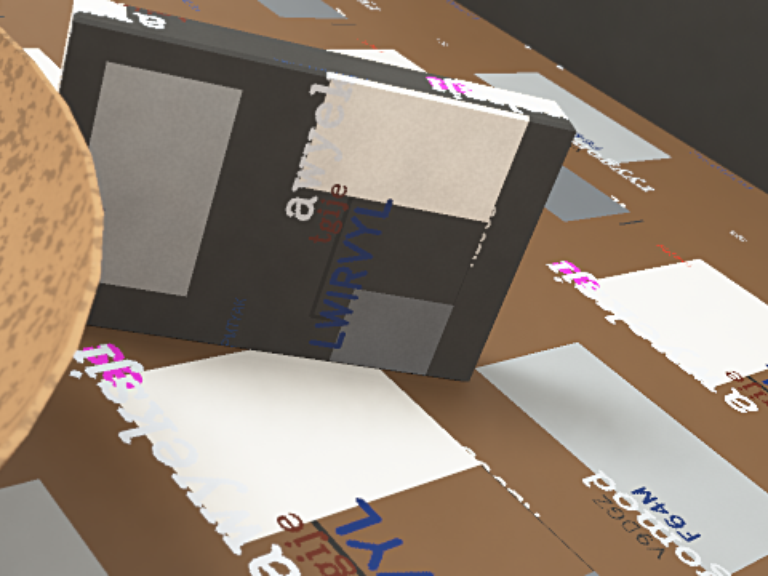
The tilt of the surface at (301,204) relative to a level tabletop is 90°.
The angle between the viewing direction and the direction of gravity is 62°.
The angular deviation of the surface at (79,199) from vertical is 18°.
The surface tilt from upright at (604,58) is 0°.
